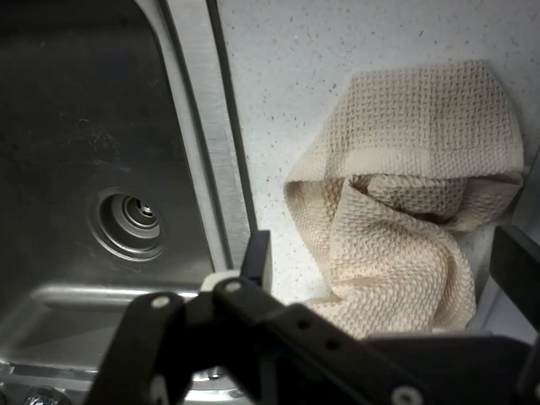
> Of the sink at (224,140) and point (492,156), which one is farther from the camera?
sink at (224,140)
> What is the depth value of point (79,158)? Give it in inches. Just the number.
20.9
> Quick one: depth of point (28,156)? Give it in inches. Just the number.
21.5
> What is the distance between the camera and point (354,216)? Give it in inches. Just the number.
10.9
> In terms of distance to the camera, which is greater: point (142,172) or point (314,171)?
point (142,172)
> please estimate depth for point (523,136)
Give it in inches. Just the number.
10.6
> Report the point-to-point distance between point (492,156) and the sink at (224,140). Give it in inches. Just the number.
7.5
